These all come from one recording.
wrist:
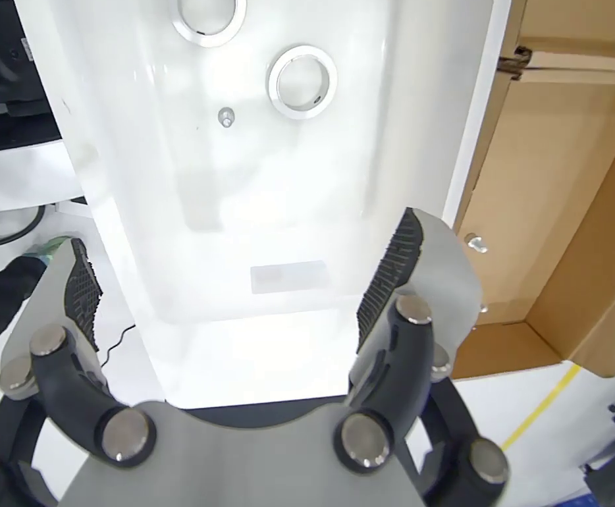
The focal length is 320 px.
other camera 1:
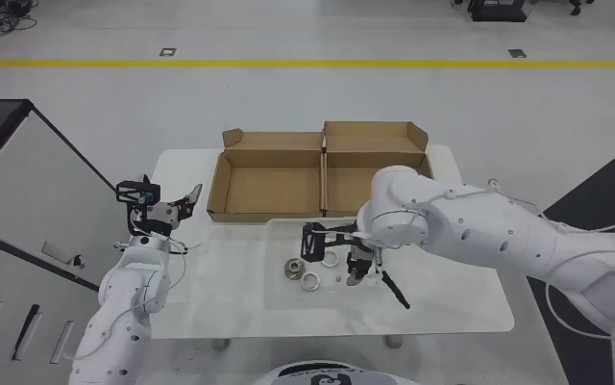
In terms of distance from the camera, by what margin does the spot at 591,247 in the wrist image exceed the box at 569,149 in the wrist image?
5.9 cm
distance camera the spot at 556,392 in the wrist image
239.9 cm
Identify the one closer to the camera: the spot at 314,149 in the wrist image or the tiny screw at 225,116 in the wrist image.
The tiny screw at 225,116 in the wrist image
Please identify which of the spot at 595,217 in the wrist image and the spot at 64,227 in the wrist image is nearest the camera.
The spot at 595,217 in the wrist image
